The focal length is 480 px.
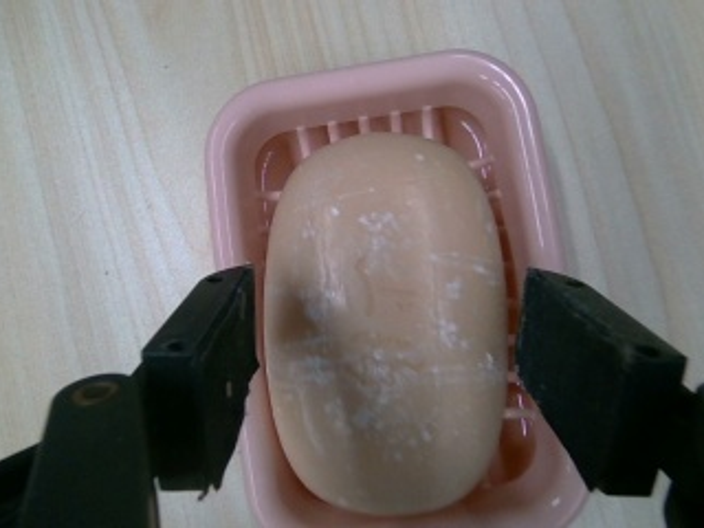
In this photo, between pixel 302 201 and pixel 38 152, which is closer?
pixel 302 201

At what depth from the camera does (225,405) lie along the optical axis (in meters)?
0.076

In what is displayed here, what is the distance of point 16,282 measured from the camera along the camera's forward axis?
15.6 centimetres

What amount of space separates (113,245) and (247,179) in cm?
6.3

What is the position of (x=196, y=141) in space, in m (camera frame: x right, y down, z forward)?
(-0.051, -0.040, 0.157)

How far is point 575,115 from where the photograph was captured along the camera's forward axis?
152mm

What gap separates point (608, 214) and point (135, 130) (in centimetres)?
15.5

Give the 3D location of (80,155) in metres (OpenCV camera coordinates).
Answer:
(-0.092, -0.037, 0.158)

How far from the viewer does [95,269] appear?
0.510ft

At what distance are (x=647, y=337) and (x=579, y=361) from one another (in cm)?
1.1

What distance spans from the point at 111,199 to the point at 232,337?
0.342ft

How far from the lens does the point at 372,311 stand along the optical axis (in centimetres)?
10.7

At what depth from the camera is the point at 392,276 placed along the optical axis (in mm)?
108

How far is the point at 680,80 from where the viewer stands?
0.151m

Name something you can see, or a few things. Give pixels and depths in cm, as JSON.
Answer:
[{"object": "dish", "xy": [234, 133], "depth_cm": 12.2}]

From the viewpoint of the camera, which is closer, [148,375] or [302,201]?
[148,375]

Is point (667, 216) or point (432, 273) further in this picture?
point (667, 216)

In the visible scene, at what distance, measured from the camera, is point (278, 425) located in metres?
0.116
